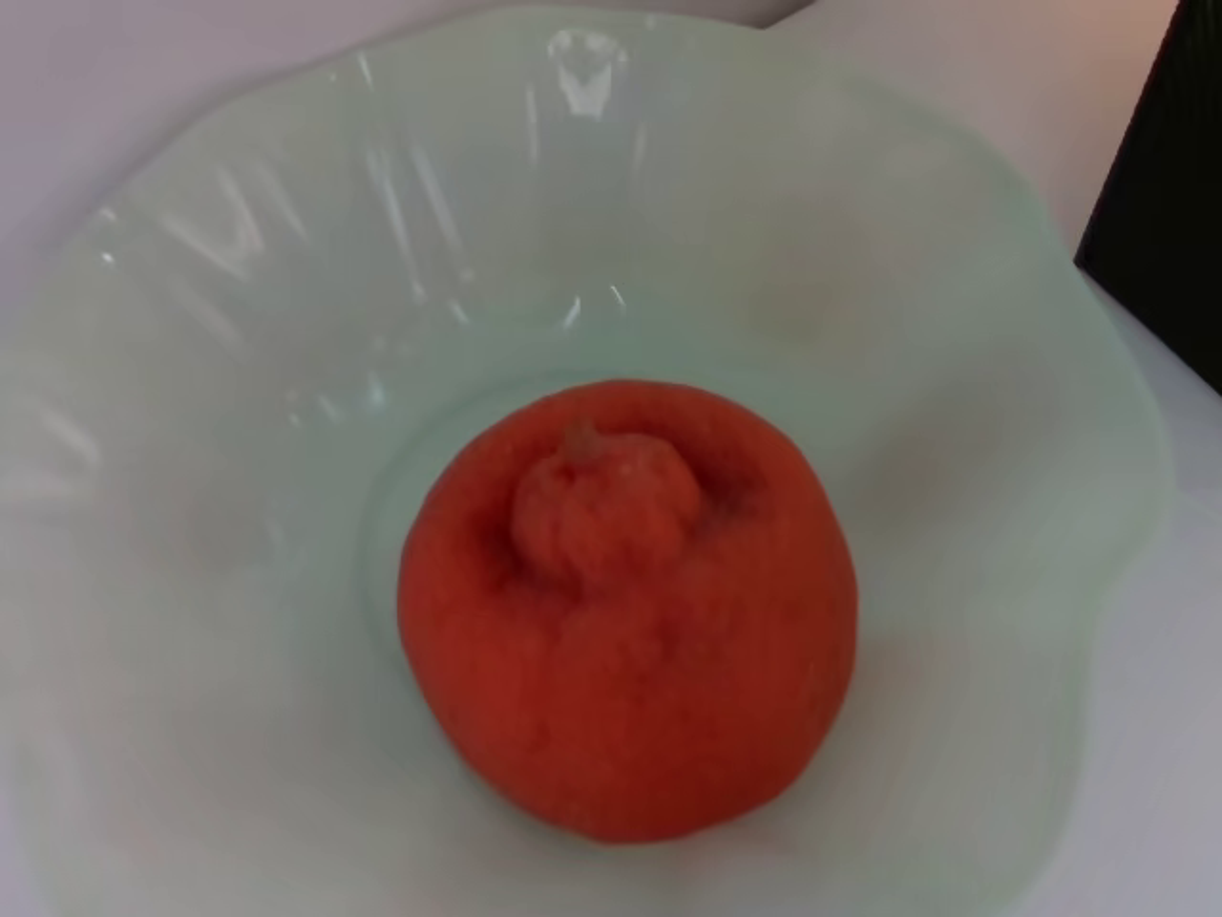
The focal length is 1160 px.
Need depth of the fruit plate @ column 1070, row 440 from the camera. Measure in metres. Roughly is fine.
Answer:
0.21 metres
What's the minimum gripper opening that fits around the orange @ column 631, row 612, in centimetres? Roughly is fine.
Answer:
8 centimetres
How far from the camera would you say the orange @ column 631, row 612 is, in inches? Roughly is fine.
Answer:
7 inches
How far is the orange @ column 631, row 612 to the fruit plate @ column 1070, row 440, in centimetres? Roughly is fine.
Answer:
9 centimetres
